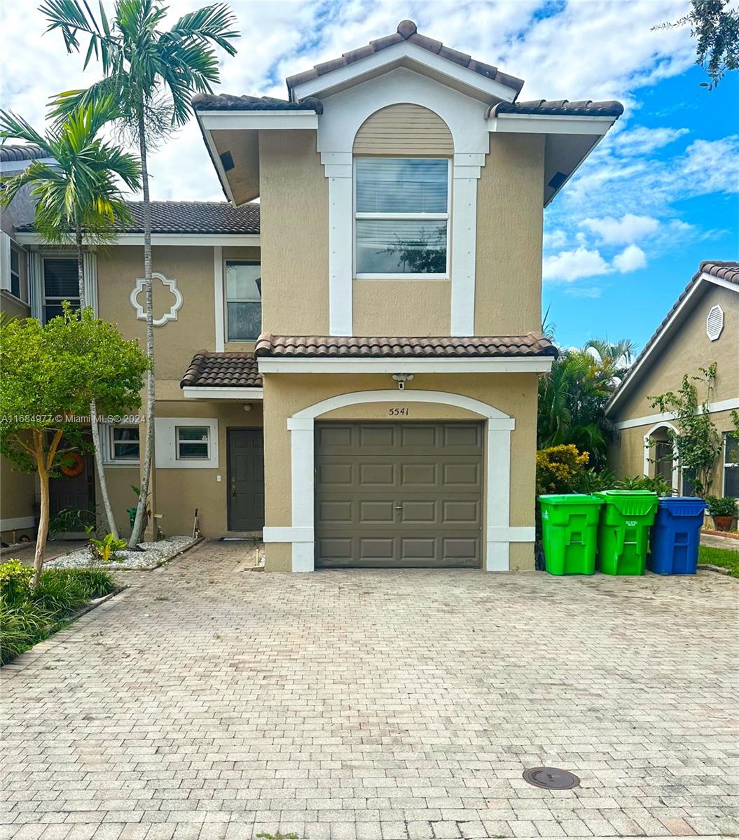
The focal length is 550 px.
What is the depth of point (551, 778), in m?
3.475
